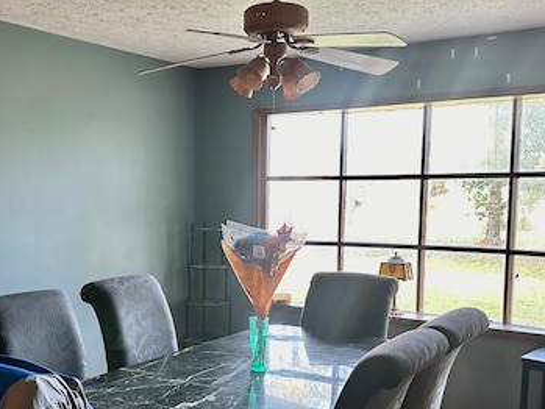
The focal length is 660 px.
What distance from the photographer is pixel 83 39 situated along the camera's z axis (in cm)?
424

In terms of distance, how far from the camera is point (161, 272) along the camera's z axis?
16.4 feet

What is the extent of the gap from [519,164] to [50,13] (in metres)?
2.86

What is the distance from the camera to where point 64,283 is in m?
4.16

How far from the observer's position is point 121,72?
458 centimetres

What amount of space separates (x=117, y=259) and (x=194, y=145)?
123cm

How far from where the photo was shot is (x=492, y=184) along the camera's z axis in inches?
168

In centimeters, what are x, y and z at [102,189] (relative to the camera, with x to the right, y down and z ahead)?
(-115, -10, 444)

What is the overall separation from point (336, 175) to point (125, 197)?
1.52 m

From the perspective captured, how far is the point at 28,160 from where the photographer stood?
12.8 feet

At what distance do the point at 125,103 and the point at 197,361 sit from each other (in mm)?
2348

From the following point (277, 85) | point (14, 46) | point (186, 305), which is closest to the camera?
point (277, 85)

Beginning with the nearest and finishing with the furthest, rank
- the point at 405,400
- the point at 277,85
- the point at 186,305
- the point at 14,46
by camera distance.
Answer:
the point at 405,400 → the point at 277,85 → the point at 14,46 → the point at 186,305

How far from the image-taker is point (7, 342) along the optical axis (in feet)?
8.26

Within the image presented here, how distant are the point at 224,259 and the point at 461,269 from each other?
5.93ft

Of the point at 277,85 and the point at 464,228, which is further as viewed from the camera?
the point at 464,228

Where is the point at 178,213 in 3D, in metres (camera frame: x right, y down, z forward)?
(-0.74, 0.07, 5.19)

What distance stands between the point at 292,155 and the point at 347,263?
3.00 ft

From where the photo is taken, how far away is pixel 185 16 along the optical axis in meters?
3.68

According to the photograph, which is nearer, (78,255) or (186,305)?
(78,255)

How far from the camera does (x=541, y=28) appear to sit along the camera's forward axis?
405 cm

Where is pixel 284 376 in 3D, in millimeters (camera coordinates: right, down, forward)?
(50, 701, 2664)

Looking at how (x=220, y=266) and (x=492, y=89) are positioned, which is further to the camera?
(x=220, y=266)
